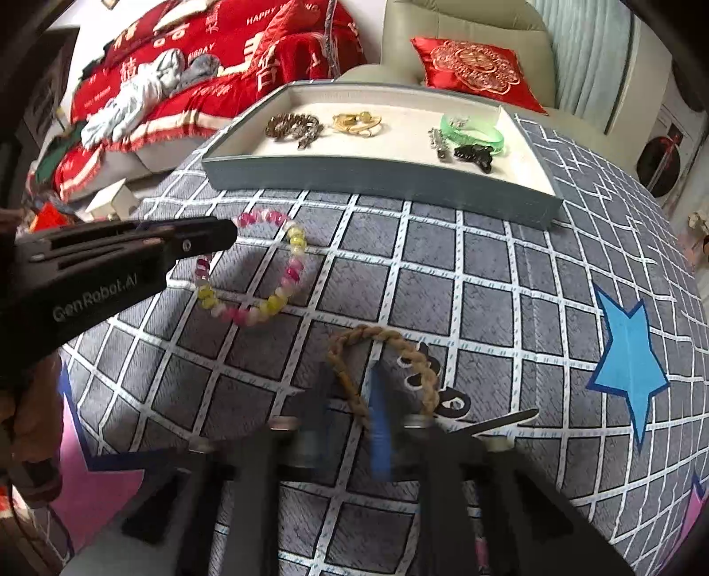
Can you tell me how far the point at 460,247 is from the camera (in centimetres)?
16.3

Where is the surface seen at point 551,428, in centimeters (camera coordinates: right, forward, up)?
(11.0, 10.4, -6.8)

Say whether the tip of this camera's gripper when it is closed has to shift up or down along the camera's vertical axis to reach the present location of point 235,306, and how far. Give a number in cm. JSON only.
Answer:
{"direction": "up", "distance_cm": 3.4}

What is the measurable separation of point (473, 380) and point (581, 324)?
97mm

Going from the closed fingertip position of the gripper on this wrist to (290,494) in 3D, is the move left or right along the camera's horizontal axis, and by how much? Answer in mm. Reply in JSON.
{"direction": "left", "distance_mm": 27}

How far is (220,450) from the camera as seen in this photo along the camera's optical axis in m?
0.066

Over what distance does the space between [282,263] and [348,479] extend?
125mm

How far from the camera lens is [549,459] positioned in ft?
0.315

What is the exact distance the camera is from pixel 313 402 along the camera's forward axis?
91mm

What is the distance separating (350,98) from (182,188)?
23.6 centimetres

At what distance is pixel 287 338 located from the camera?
13.9 cm

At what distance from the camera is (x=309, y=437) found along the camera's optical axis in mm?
74

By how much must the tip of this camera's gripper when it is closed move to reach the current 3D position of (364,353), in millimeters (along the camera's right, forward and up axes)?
(7, 4, 11)

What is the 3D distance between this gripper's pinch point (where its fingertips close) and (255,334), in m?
0.055

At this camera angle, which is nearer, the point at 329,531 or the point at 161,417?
the point at 329,531

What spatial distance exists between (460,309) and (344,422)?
8.6 cm

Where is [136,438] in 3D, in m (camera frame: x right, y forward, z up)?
(-0.124, 0.110, -0.080)

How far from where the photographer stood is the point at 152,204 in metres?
0.210

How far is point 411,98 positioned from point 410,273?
0.269m

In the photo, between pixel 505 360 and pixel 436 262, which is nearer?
pixel 505 360

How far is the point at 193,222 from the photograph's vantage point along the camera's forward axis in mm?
122

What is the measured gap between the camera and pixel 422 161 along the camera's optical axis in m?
0.208

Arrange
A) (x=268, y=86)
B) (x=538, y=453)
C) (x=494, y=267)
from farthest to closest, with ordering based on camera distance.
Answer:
1. (x=268, y=86)
2. (x=494, y=267)
3. (x=538, y=453)

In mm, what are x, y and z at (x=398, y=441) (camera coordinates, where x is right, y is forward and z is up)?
(15, 72, -41)

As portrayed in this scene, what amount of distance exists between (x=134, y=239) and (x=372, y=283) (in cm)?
12.1

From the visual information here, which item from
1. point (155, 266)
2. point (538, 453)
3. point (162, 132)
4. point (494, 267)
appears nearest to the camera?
point (155, 266)

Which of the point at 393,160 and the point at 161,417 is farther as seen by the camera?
the point at 393,160
